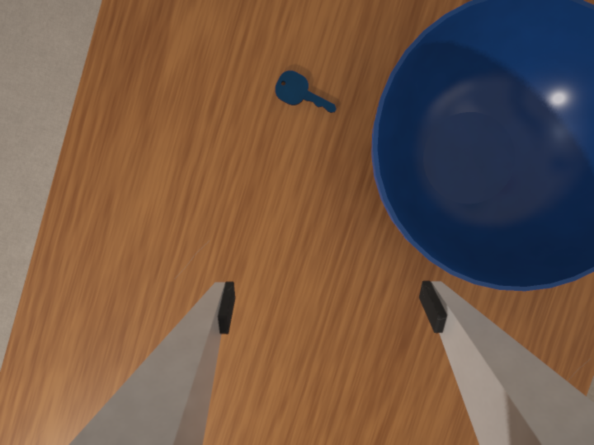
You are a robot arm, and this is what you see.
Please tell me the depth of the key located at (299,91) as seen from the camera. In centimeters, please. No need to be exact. 33 cm, roughly.
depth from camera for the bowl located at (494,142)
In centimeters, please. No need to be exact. Roughly 33 cm.
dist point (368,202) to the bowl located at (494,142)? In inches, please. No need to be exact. That's roughly 5 in.
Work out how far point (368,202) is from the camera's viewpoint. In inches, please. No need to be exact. Somewhere near 13 in.
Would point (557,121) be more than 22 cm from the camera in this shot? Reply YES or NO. YES
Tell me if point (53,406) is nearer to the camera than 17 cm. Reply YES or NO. NO
